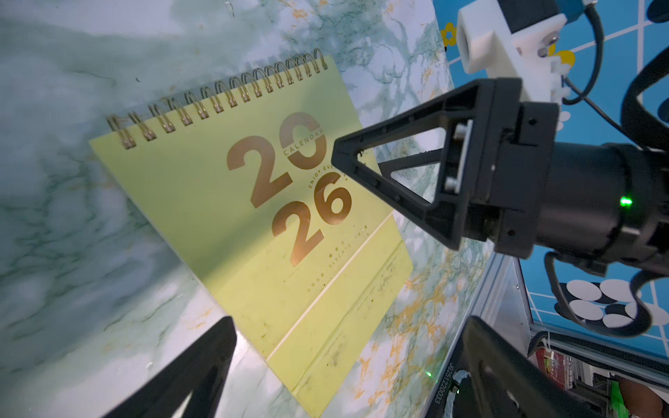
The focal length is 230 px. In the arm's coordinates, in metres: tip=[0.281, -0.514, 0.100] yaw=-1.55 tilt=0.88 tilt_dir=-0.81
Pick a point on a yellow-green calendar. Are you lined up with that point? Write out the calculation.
Yellow-green calendar: pixel (289, 241)
Where the gripper would land if it went straight down: (267, 287)
Error right in the picture ≈ 0.015 m
Error up in the picture ≈ 0.027 m
Picture right, in the arm's axes = (cos(yaw), sin(yaw)) = (cos(-1.55), sin(-1.55)) = (0.021, -1.000)
Picture up, in the arm's axes = (-sin(yaw), cos(yaw)) = (1.000, 0.021)
Move = error right × picture right + error up × picture up = 0.015 × (0.021, -1.000) + 0.027 × (1.000, 0.021) = (0.027, -0.014) m
Target = tip + move = (0.281, -0.514) + (0.027, -0.014) = (0.308, -0.528) m
Length of the move = √(0.027² + (-0.014)²) = 0.030 m
Lined up (within 0.02 m)? 0.030 ≥ 0.02, so no
